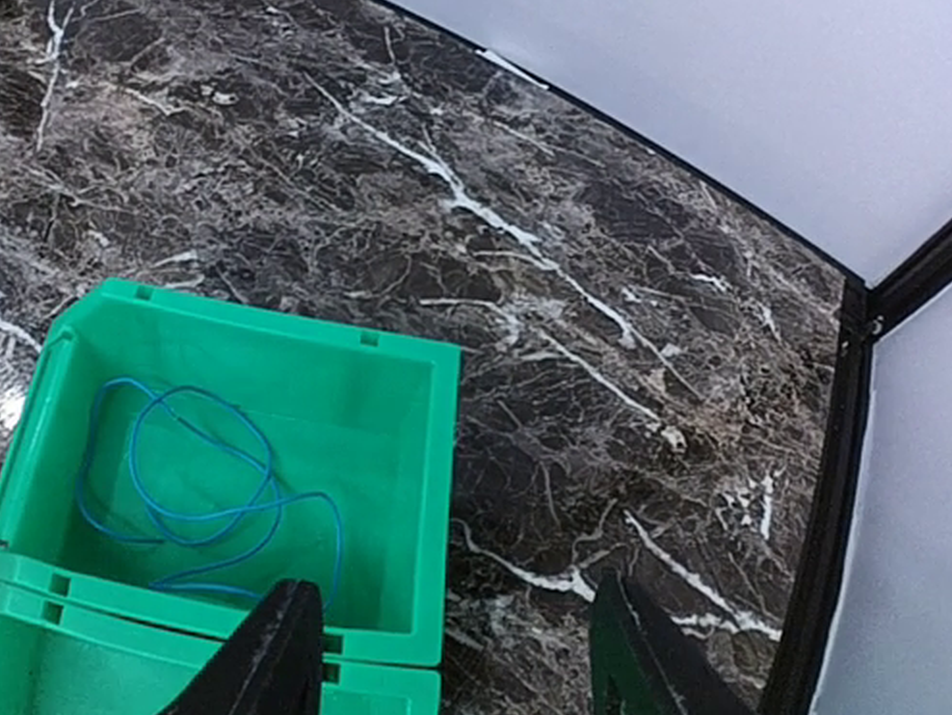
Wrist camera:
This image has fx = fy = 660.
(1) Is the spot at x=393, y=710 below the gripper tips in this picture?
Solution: yes
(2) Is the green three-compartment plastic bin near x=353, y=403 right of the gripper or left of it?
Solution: left
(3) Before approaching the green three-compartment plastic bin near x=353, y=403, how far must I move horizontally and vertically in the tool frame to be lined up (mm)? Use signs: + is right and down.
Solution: (-44, 82)
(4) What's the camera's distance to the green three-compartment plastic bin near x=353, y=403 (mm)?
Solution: 277
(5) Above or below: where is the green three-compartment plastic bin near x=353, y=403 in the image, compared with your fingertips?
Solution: above
